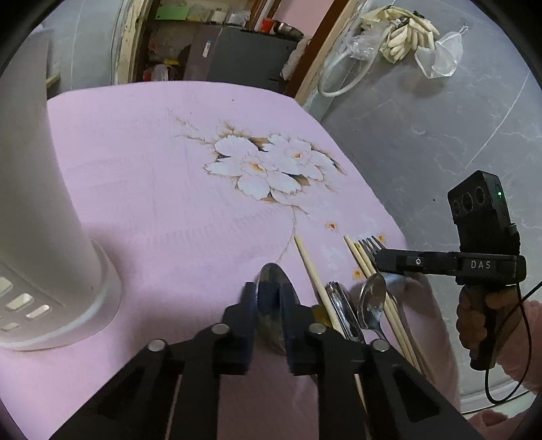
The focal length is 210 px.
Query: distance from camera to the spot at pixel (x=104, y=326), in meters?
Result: Roughly 0.082 m.
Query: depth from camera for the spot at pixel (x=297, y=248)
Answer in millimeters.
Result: Roughly 159 mm.
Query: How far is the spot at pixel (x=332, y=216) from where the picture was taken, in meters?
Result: Roughly 0.196 m.
